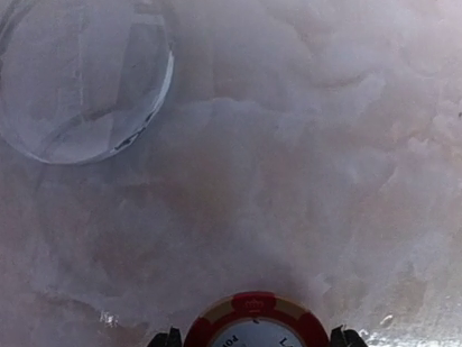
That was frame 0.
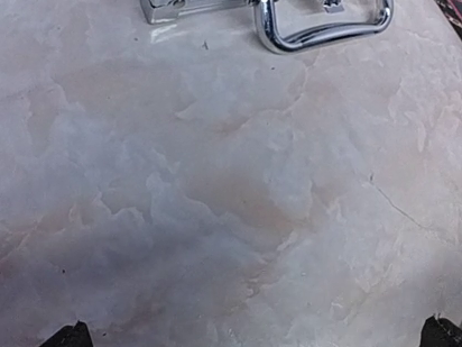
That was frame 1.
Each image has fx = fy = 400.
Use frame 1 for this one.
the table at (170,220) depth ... 174 millimetres
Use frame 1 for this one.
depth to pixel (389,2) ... 226 millimetres
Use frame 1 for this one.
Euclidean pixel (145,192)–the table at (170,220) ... 17 millimetres
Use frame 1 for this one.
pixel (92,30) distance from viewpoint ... 187 millimetres
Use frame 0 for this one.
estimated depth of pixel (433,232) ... 110 millimetres
